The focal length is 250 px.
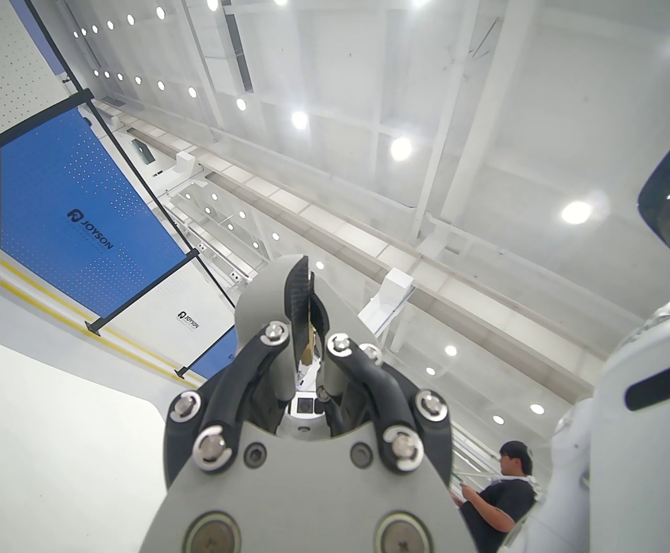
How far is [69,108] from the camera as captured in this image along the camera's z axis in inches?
46.32

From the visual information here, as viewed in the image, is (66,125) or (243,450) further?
(66,125)

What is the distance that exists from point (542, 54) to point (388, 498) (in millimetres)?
3905

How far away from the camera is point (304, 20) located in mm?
3420

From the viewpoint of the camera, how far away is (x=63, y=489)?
269 mm

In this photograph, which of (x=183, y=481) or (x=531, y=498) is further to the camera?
(x=531, y=498)

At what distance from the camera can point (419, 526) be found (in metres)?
0.054

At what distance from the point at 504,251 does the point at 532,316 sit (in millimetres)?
1135

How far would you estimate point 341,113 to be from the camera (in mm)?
4129

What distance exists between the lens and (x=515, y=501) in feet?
3.605

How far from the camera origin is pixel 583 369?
3.296 metres

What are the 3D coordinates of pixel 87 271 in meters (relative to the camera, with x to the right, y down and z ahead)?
(-1.585, -0.052, 1.649)

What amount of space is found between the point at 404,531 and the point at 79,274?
2.268 m

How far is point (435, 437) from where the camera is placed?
7.4 centimetres

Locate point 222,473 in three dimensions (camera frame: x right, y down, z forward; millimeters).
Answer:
(-25, 51, 64)

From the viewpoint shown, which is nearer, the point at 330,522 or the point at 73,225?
the point at 330,522

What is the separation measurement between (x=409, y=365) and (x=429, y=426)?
715.0cm
